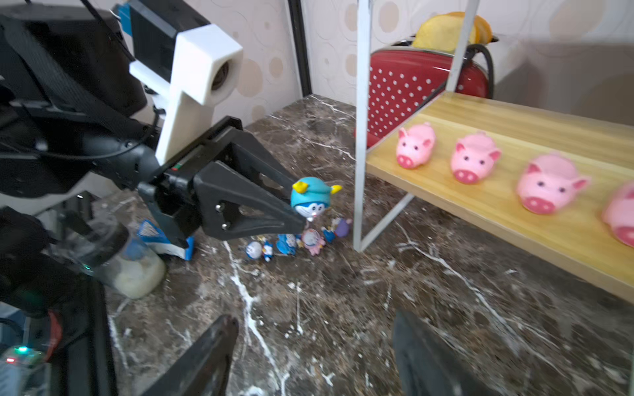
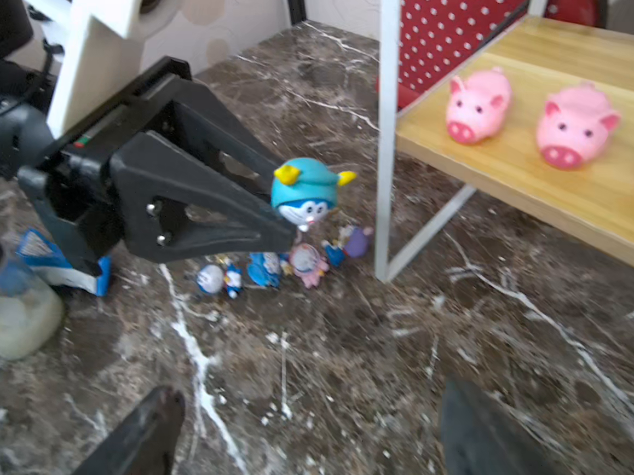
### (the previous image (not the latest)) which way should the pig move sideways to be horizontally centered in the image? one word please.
left

